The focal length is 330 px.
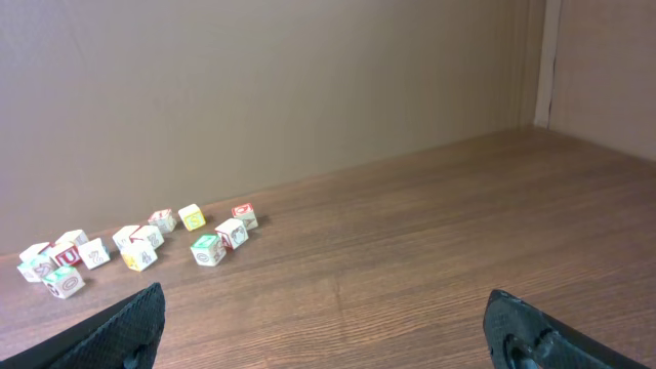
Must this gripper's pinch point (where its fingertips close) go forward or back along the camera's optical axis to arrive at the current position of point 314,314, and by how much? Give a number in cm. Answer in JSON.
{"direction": "forward", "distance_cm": 23.7}

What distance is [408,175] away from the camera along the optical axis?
563 millimetres

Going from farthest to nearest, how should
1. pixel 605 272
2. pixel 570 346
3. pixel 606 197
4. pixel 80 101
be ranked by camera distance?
pixel 80 101
pixel 606 197
pixel 605 272
pixel 570 346

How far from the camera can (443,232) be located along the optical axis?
409mm

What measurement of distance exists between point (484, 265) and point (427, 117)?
0.348 m

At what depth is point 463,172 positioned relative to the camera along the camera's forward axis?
1.749 ft

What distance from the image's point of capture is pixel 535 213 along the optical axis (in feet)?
1.336

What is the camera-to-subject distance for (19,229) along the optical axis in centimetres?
59.1

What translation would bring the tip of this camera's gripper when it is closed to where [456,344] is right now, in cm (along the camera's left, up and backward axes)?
(-10.9, -9.9, -17.8)

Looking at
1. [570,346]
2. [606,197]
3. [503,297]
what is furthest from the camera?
[606,197]

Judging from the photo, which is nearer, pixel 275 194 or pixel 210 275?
pixel 210 275

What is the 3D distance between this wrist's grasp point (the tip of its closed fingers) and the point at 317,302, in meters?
0.266

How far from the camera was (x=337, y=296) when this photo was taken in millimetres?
347

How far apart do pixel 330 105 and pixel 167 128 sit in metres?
0.280

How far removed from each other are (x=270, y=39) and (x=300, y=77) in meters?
0.076

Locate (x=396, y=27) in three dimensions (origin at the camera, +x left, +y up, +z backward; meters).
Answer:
(-0.118, 0.259, -0.549)

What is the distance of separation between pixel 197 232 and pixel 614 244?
0.536 metres

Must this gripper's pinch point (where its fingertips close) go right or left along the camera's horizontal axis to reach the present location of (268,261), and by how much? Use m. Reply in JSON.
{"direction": "left", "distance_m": 0.072}

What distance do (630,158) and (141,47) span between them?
74.7cm

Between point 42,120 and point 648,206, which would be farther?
point 42,120

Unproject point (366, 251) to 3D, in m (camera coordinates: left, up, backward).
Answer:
(-0.050, -0.083, -0.404)

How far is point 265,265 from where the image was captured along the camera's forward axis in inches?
16.43

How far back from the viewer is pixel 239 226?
1.538 ft

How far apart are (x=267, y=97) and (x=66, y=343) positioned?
0.533 metres

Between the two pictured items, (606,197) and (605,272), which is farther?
(606,197)

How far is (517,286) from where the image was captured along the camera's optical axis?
314mm

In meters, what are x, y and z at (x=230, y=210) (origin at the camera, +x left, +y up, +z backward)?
(0.164, -0.047, -0.577)
